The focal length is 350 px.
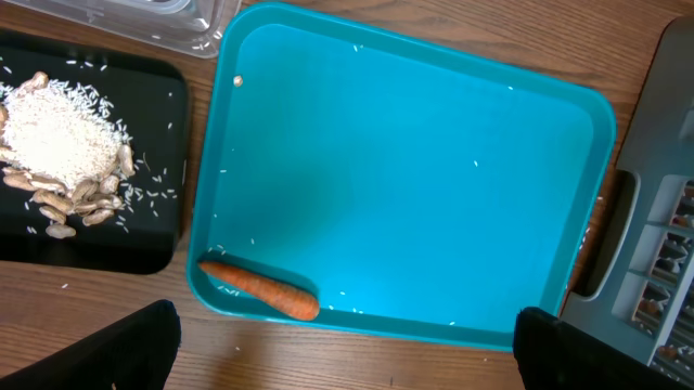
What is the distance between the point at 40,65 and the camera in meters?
0.301

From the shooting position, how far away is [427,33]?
343 mm

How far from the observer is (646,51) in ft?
1.240

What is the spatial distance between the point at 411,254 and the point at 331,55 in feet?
0.722

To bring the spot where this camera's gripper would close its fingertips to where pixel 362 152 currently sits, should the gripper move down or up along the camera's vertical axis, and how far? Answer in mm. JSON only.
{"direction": "up", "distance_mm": 78}

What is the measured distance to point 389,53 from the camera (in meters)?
0.340

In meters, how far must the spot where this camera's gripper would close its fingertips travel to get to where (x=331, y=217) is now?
0.270

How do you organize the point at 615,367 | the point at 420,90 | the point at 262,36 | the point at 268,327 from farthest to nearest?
the point at 268,327 > the point at 420,90 > the point at 262,36 > the point at 615,367

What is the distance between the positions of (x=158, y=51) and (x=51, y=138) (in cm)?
12.2

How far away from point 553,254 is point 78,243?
505 millimetres

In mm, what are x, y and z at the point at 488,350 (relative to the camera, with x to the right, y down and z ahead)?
(171, 188, 426)

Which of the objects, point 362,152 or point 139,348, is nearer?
point 139,348

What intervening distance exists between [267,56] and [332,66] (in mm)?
61

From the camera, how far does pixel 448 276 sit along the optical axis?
39.6 cm

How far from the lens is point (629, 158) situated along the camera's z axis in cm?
38.5

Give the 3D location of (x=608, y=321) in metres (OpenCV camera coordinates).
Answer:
(0.280, 0.134, 0.373)

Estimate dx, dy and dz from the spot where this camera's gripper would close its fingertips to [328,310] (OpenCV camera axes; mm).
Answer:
(-21, 91, 288)

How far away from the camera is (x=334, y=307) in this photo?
0.385 meters

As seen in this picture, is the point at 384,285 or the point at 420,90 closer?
the point at 420,90

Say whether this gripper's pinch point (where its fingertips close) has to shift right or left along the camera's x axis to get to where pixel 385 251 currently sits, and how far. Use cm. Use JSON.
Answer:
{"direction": "right", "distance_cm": 4.1}

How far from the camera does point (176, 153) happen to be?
0.331m

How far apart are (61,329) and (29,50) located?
266 millimetres

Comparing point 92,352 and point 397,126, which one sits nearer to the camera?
point 92,352

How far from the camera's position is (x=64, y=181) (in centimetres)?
31.3

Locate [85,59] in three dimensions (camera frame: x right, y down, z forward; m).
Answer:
(-0.230, -0.120, 0.305)

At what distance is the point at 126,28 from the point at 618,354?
1.269 ft

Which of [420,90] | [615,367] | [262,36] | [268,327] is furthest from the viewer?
[268,327]
